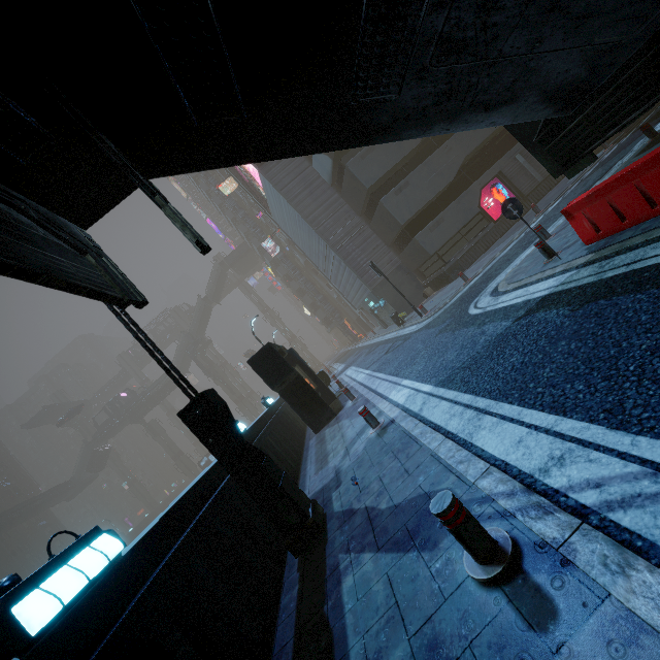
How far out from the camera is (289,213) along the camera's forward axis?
2611 centimetres

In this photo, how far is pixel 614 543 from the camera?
208 cm

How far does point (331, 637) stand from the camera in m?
3.29

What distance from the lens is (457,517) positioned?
2.58m

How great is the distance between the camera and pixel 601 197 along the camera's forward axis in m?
6.11

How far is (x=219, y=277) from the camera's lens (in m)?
61.2

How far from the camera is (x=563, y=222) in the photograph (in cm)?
1042

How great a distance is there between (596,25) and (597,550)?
4.60m

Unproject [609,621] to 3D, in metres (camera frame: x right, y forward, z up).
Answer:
(1.54, 1.81, -1.60)

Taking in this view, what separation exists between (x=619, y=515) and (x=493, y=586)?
1020mm

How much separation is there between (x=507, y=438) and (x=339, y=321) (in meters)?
41.2

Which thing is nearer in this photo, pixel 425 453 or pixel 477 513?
pixel 477 513

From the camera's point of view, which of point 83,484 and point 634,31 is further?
point 83,484

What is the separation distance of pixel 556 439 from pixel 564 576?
1.35m

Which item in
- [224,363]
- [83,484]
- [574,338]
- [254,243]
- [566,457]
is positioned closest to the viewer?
[566,457]

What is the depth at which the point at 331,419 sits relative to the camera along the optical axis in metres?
13.1

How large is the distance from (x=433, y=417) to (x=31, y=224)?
6461 millimetres

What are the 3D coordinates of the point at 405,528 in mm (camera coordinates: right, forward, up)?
(880, 3832, -2305)

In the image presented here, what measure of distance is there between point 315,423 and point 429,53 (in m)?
11.5

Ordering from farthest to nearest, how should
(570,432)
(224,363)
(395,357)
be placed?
(224,363), (395,357), (570,432)

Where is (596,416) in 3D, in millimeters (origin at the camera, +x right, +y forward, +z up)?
(2474, 3062, -799)

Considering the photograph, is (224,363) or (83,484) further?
(224,363)

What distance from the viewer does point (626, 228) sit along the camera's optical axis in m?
6.05
